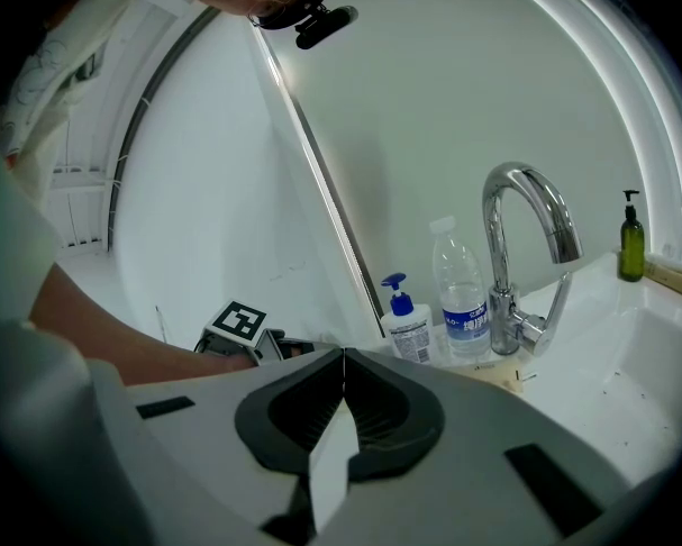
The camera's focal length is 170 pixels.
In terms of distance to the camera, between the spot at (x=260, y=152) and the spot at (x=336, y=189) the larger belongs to the spot at (x=336, y=189).
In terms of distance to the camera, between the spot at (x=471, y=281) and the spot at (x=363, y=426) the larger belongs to the spot at (x=471, y=281).
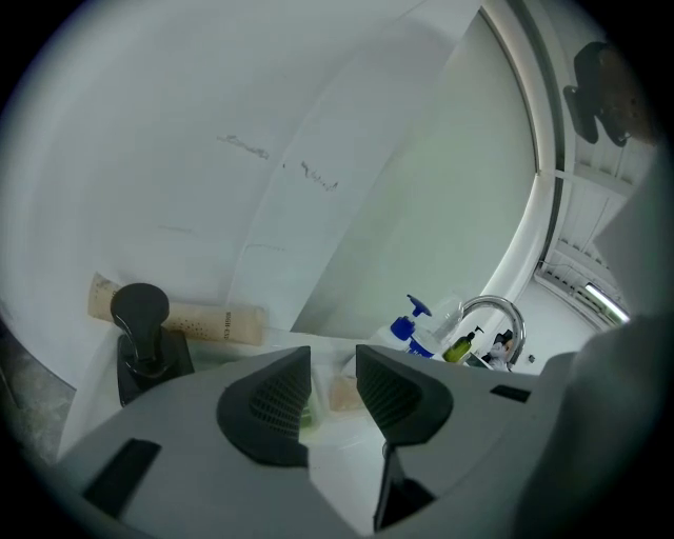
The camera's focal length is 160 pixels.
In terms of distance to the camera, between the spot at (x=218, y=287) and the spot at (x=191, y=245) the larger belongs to the spot at (x=218, y=287).
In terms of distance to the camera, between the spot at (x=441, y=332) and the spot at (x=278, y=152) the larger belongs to the spot at (x=441, y=332).
